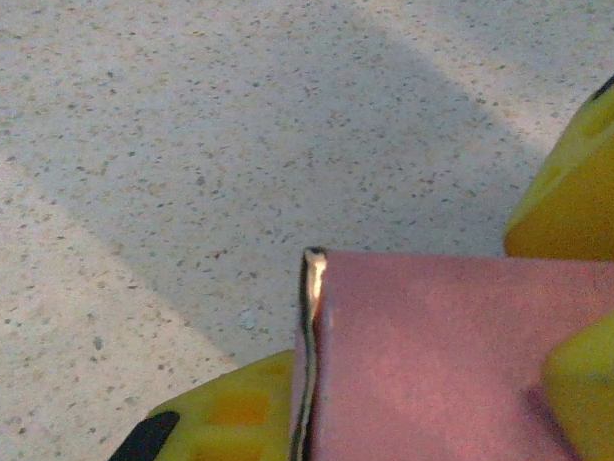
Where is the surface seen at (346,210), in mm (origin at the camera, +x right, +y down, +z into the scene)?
(19, -10, 187)

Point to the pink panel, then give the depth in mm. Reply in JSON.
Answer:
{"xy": [425, 331], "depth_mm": 42}

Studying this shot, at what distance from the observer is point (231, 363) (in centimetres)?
16.3

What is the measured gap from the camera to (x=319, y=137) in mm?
200

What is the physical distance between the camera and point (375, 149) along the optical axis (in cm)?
19.8

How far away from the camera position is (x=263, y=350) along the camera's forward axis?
16.5cm

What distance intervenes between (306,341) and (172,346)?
0.458ft

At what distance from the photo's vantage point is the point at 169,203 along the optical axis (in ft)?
0.610

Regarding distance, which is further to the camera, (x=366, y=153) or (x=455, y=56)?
(x=455, y=56)

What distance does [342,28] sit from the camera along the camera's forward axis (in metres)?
0.224

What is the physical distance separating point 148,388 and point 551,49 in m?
0.275

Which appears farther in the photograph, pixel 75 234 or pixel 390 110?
pixel 390 110

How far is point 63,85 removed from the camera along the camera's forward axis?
207 mm

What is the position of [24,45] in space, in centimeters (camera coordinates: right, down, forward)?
(-15.9, -10.4, 21.5)

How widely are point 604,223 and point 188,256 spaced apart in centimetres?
15.5

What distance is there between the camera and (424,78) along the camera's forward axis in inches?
8.42

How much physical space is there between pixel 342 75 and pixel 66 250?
0.165 meters

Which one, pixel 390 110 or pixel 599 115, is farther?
pixel 390 110
